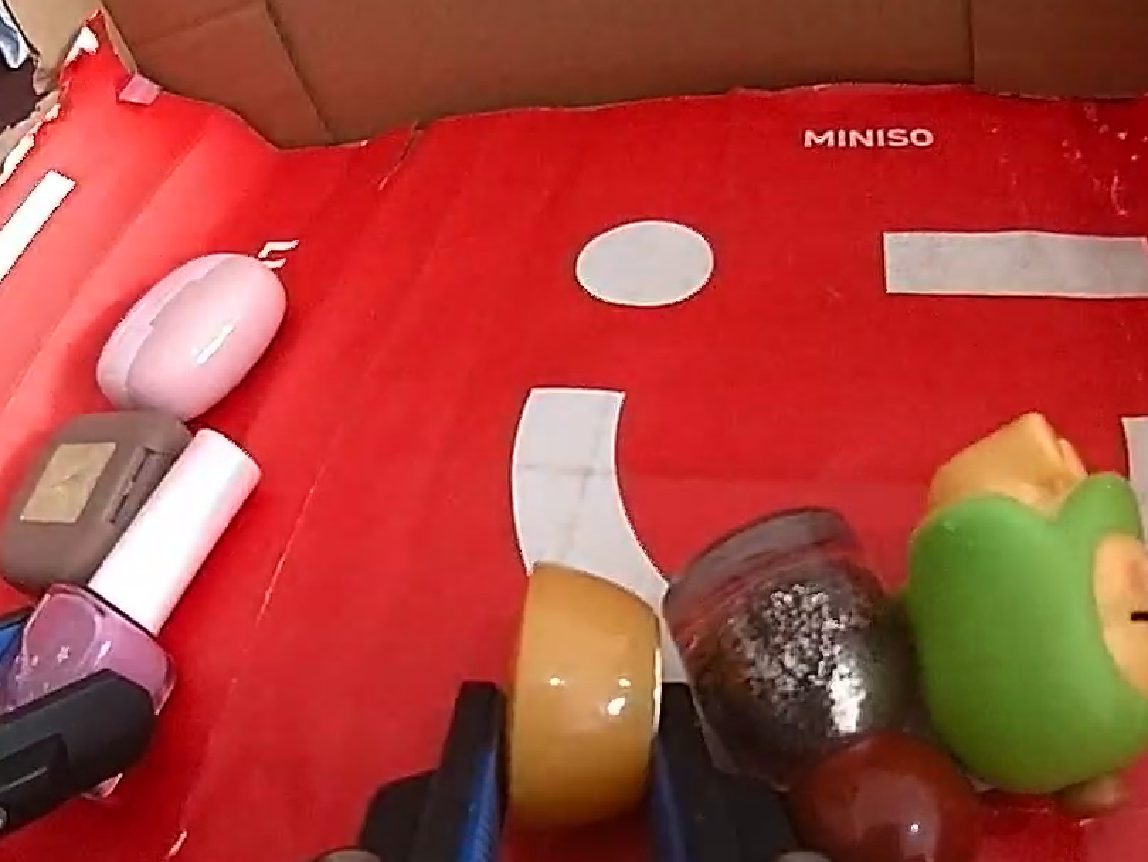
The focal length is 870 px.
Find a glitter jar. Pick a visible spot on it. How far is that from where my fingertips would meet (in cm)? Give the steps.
Where the fingertips would meet: at (578, 731), depth ≈ 12.9 cm
Glitter jar: at (792, 642), depth ≈ 10.9 cm
Forward = object depth - fingertip depth = 10.9 - 12.9 = -2.0 cm
Right of the fingertips ≈ 2.8 cm
Down from the fingertips ≈ -1.7 cm
Straight-line distance = √(forward² + right² + down²) = √((-2.0)² + 2.8² + (-1.7)²) = 3.8 cm
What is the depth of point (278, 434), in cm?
19.2
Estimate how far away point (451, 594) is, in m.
0.154
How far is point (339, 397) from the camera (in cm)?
19.4
